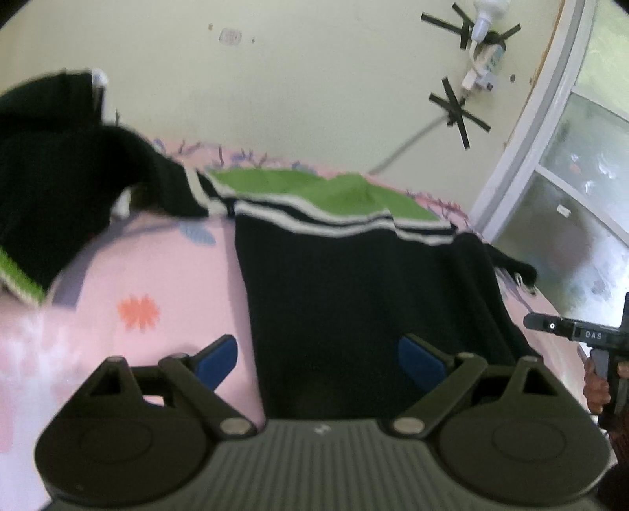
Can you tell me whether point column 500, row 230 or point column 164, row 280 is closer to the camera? Point column 164, row 280 is in front.
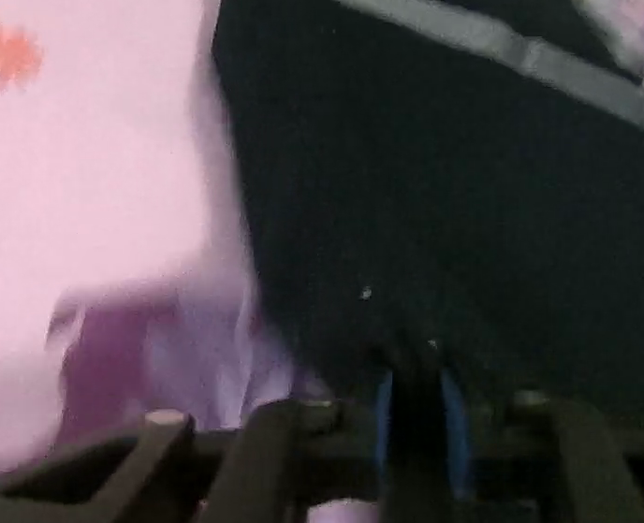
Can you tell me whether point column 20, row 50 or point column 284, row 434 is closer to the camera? Point column 284, row 434 is in front.
